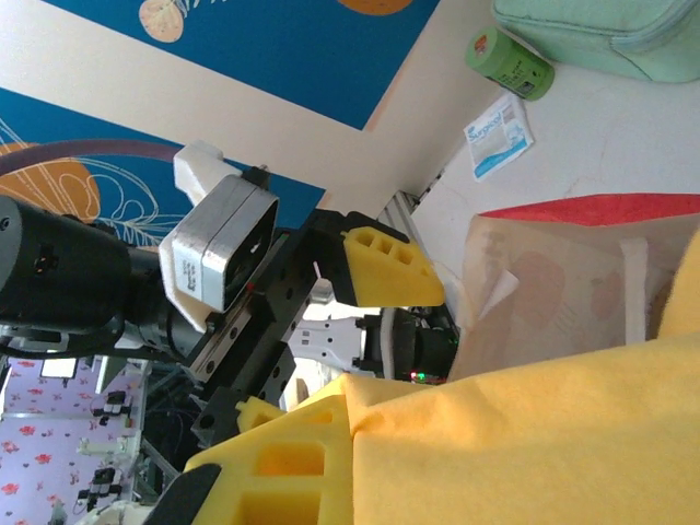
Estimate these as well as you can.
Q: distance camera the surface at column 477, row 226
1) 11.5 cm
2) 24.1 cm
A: 2)
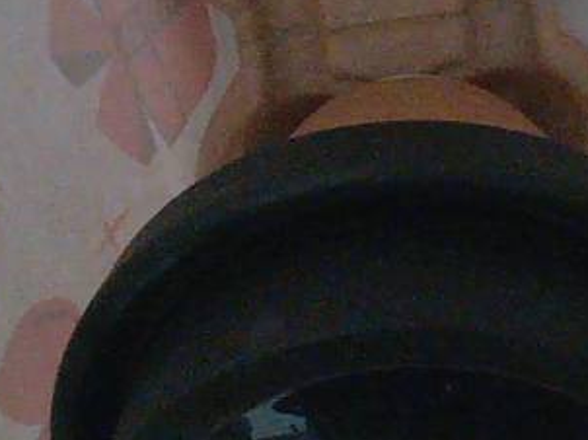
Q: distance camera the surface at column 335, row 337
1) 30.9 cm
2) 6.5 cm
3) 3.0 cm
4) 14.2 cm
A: 2)
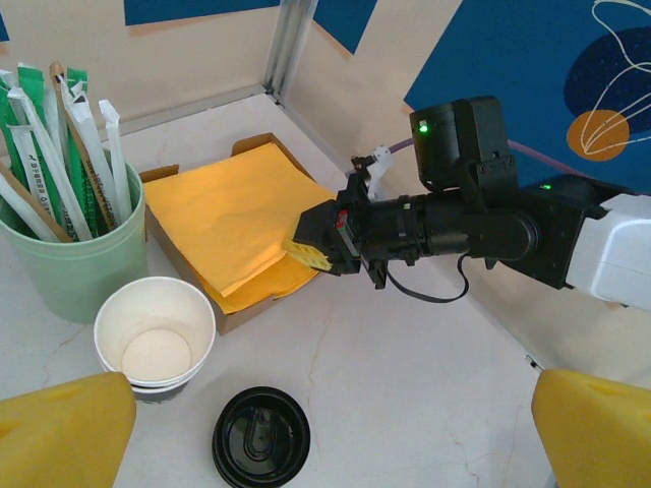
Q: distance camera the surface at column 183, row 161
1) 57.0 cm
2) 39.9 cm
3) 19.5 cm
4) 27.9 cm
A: 1)
